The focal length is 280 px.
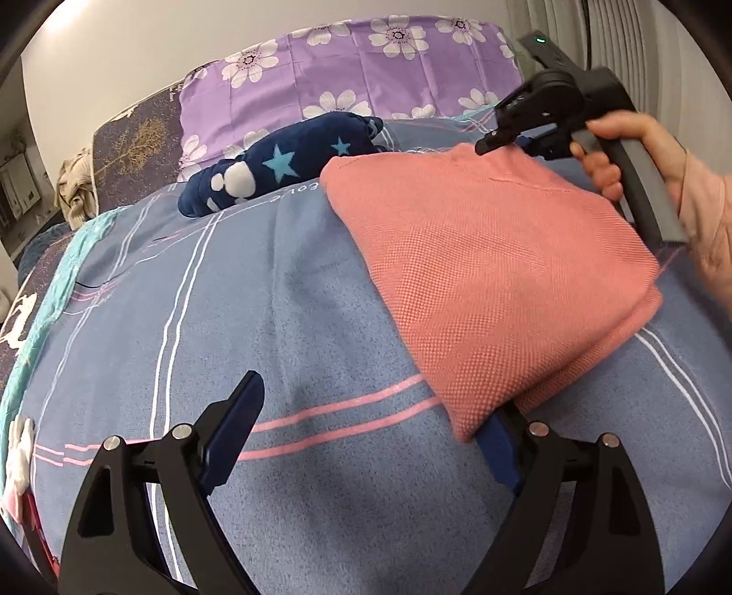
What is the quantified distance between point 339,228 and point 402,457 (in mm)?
183

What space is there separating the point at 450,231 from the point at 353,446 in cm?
11.3

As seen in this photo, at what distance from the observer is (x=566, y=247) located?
0.387ft

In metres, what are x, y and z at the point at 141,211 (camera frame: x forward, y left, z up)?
(0.504, 0.540, 0.209)

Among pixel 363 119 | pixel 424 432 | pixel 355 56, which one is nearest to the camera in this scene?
pixel 424 432

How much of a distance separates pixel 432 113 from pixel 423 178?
873mm

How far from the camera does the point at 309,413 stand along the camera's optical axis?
4.77 inches

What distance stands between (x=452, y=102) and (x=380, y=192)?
98.6cm

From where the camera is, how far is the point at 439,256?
128 mm

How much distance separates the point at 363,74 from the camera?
787mm

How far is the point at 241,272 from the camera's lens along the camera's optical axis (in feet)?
0.699

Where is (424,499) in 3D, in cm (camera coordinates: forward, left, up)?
(8.7, -2.4, -7.8)

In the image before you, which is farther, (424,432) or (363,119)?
(363,119)

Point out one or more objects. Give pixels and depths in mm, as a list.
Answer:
- blue-grey striped sheet (238, 293): 194 mm
- folded salmon-pink garment (484, 256): 122 mm

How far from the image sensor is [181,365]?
0.502 ft

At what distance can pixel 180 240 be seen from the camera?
0.307 meters

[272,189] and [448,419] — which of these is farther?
[272,189]

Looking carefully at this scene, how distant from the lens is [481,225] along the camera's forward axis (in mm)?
138
